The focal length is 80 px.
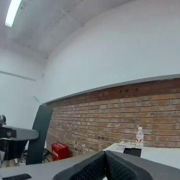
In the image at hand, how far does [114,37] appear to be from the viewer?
3.643ft

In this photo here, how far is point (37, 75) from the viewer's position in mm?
2718

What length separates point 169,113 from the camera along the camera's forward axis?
1.822 ft

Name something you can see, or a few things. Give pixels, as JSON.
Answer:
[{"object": "water bottle", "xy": [140, 135]}]

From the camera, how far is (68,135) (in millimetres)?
1451

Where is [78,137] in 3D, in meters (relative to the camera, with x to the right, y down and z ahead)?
(-0.223, 0.774, 1.258)

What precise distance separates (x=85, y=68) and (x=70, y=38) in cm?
142.9

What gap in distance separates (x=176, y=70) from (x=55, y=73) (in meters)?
2.219

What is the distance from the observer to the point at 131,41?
2.956 ft

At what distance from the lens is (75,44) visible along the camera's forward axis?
1819 millimetres

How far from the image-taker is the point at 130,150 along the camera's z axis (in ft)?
1.353

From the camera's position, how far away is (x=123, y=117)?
0.857m

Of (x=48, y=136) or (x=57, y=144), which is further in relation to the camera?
(x=48, y=136)

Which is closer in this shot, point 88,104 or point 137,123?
point 137,123

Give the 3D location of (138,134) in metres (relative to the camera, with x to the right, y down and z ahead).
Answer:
(0.393, 0.360, 0.552)

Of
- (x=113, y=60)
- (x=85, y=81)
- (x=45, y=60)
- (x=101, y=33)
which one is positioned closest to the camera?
(x=113, y=60)

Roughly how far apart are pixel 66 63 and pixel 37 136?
5.839ft

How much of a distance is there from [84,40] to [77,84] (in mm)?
924
